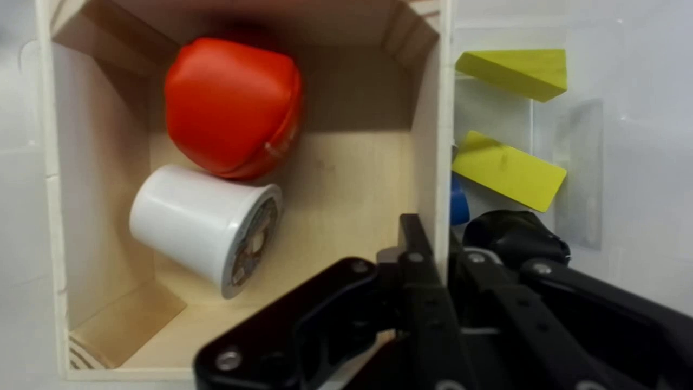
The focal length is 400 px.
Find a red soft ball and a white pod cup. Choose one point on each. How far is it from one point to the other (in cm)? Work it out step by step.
Red soft ball: pixel (233, 108), depth ≈ 13.2 cm
White pod cup: pixel (203, 227), depth ≈ 14.1 cm
Offset across the image ≈ 4.2 cm
Depth offset = 14.1 − 13.2 = 0.9 cm
Straight-line distance = √(offset across the image² + depth offset²) = √(4.2² + 0.9²) = 4.3 cm
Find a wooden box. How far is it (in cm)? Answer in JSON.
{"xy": [347, 178], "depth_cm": 17.8}
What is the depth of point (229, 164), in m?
0.141
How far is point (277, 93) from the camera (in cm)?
13.4
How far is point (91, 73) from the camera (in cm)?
14.2
